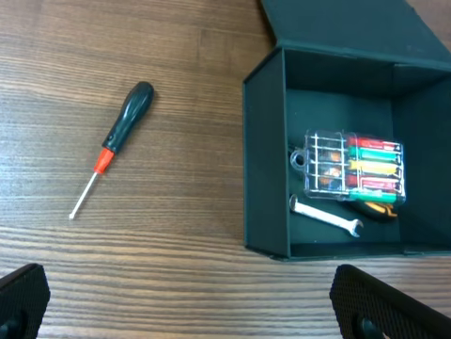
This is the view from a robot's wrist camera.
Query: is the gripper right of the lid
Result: no
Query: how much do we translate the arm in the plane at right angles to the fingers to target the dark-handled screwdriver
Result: left by 5.0 cm / up by 0.3 cm
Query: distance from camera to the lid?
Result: 30.0 cm
